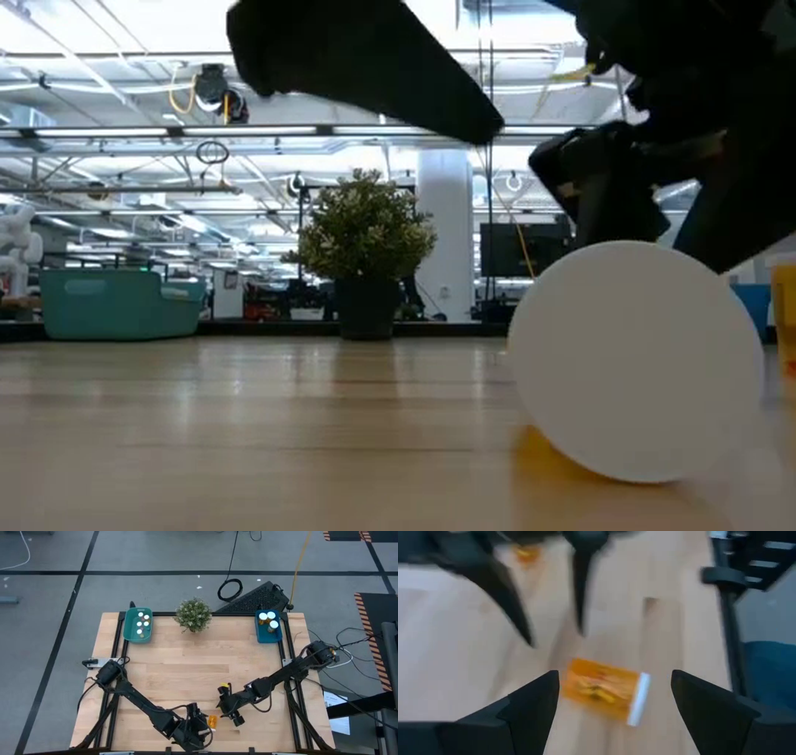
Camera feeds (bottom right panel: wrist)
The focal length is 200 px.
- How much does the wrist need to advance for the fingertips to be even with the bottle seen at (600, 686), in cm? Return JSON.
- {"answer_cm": 7.2}
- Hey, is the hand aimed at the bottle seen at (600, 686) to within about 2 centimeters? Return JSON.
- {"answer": false}
